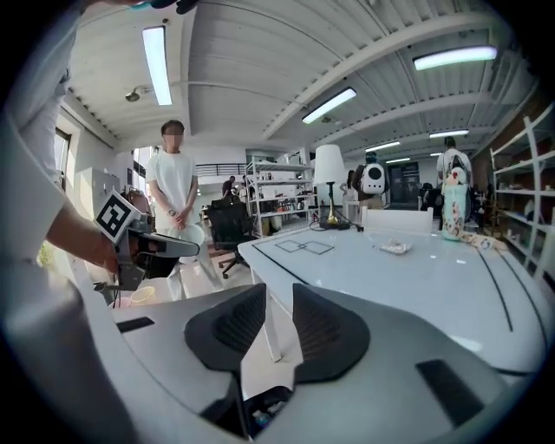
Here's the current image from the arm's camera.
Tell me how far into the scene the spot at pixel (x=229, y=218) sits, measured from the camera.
The camera is 214 centimeters from the spot at pixel (x=229, y=218).
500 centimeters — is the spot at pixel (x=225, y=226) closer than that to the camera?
Yes.
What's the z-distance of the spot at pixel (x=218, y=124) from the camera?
Maybe 248 centimeters.
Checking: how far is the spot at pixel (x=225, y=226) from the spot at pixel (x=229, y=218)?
Around 18 centimeters, point to point.
